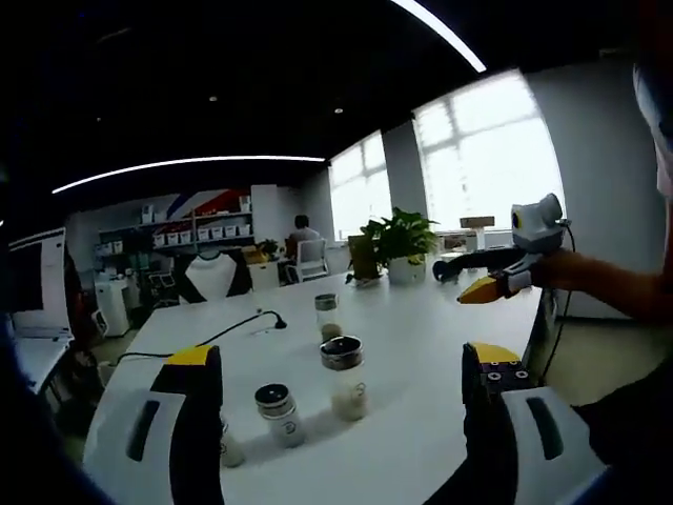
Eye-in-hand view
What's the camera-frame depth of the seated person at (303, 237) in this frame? Approximately 2.98 meters
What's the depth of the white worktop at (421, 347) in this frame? Approximately 0.43 meters
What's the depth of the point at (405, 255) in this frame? Approximately 1.02 meters
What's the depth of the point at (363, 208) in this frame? Approximately 3.79 meters
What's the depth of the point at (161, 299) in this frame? Approximately 3.31 meters
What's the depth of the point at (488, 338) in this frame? Approximately 0.39 meters
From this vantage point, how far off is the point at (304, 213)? Approximately 5.64 meters
